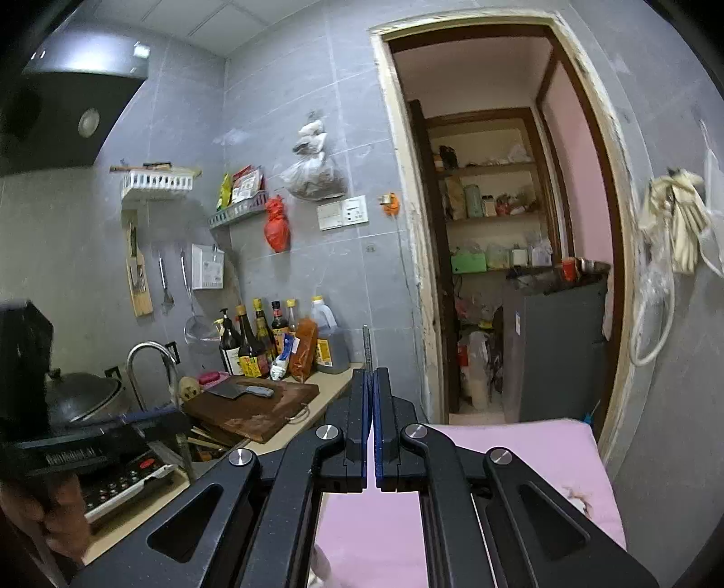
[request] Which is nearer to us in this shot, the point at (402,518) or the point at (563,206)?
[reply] the point at (402,518)
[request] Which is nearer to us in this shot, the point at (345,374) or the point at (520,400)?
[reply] the point at (345,374)
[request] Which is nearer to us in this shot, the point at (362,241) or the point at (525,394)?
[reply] the point at (362,241)
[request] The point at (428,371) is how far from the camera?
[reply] about 875 mm
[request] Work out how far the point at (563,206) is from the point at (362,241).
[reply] about 1522 mm
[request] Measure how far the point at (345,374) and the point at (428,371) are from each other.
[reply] about 270 mm
